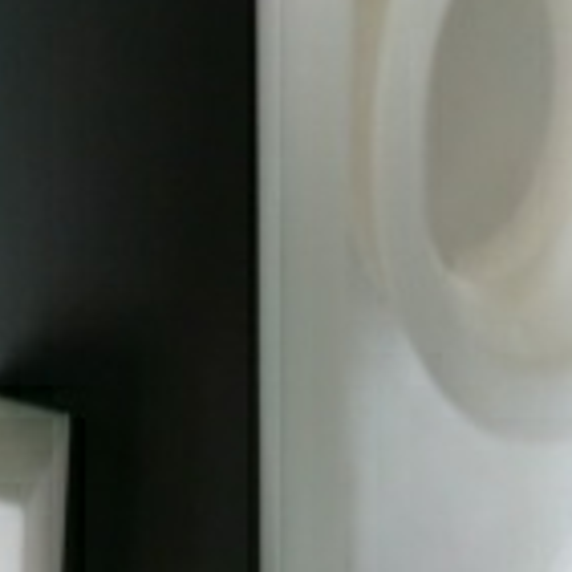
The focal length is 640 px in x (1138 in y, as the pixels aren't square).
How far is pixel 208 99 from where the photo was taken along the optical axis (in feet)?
0.47

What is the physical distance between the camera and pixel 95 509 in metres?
0.15

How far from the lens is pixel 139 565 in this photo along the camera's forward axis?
0.507ft

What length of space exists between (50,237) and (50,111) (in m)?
0.02

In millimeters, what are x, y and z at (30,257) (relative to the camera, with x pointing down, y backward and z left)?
(-4, -145, 59)

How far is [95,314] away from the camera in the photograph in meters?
0.15

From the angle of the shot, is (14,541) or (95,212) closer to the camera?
(14,541)

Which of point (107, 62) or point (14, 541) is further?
point (107, 62)

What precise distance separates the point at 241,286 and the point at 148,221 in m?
0.02

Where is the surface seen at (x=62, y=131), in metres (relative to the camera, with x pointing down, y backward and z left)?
(-0.019, -0.142, 0.050)

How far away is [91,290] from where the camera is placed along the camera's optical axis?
0.481 ft

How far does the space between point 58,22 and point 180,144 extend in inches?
1.18

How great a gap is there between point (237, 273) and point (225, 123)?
0.064 ft

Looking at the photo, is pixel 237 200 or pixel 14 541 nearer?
pixel 14 541

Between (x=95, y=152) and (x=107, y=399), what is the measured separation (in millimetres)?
33

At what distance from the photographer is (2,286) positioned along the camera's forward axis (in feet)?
0.48

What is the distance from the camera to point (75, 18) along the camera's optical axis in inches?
5.52

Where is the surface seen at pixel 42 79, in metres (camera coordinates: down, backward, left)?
(-0.026, -0.141, 0.054)

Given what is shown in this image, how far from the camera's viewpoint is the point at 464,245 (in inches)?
4.44

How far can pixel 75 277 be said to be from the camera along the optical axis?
0.15 metres

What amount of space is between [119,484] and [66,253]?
3.4 centimetres
